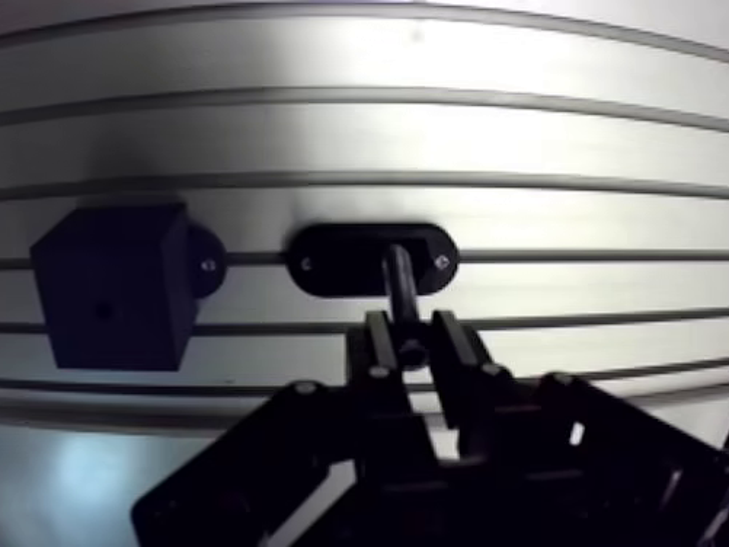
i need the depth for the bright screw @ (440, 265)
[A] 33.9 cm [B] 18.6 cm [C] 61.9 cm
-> A
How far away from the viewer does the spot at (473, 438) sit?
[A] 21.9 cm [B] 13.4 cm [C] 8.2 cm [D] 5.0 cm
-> B
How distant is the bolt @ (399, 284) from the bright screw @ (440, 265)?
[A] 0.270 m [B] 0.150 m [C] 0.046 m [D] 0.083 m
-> B
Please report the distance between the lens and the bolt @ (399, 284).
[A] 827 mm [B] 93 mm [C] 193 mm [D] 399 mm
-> C
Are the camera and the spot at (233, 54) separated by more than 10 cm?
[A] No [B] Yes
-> B
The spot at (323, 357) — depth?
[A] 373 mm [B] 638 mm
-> A
